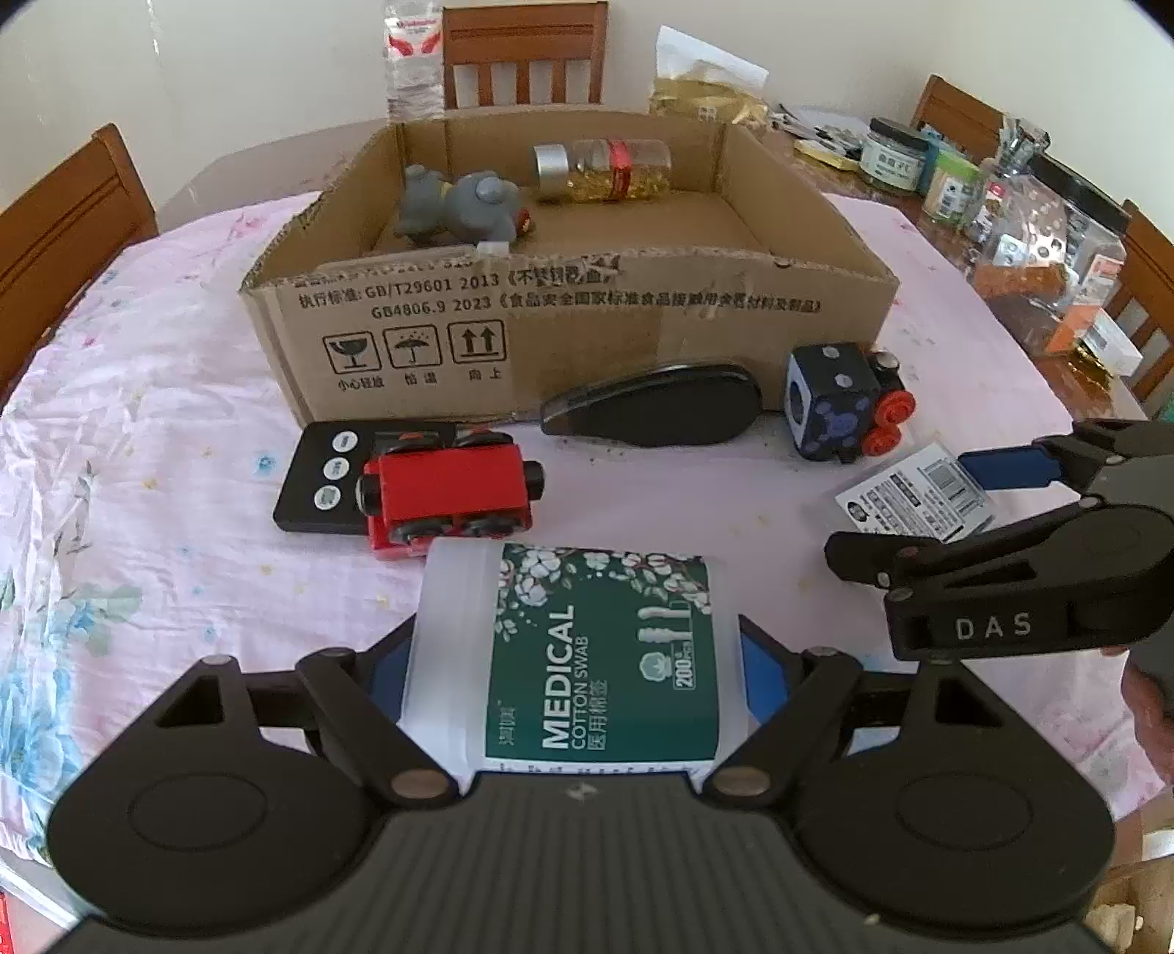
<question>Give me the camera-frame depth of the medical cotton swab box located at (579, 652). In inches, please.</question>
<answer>4.8in</answer>
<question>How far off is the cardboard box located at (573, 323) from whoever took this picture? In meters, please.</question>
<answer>0.183m</answer>
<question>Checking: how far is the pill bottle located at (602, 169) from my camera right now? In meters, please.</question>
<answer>0.306m</answer>
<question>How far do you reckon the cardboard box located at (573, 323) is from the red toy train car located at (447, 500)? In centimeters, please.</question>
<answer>7.9cm</answer>
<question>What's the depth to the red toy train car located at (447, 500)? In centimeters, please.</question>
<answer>14.5cm</answer>
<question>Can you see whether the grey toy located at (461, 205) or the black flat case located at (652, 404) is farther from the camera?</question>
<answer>the grey toy</answer>
